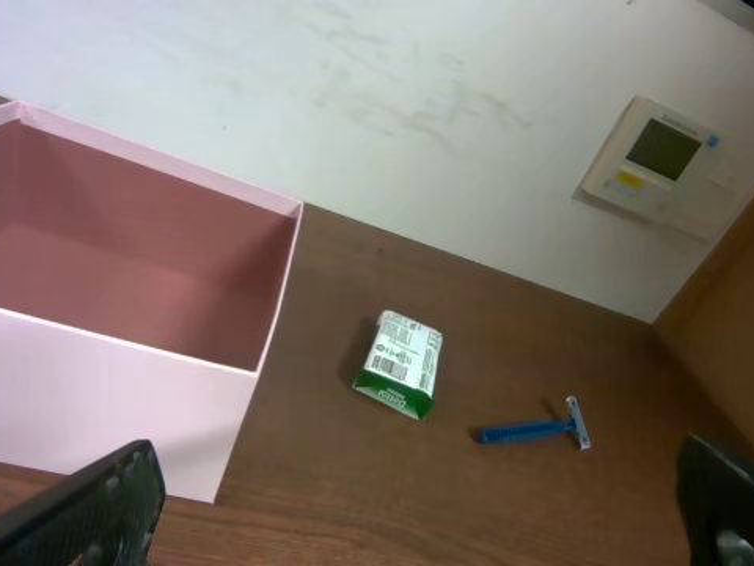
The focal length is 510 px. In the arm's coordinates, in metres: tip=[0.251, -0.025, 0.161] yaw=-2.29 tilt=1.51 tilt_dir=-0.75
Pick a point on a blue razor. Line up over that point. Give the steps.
Blue razor: pixel (533, 431)
Going straight down, the gripper lands: below the picture
Error right in the picture ~ 0.181 m
Error up in the picture ~ 0.235 m
Picture right, in the arm's axes = (cos(yaw), sin(yaw)) = (cos(-2.29), sin(-2.29)) = (-0.659, -0.752)
Picture up, in the arm's axes = (-sin(yaw), cos(yaw)) = (0.752, -0.659)
Move = error right * picture right + error up * picture up = 0.181 * (-0.659, -0.752) + 0.235 * (0.752, -0.659) = (0.057, -0.291) m
New position = tip + move = (0.251, -0.025) + (0.057, -0.291) = (0.308, -0.316) m
Length of the move = sqrt(0.057**2 + (-0.291)**2) = 0.297 m
Already lined up (within 0.02 m)? 0.297 >= 0.02, so no
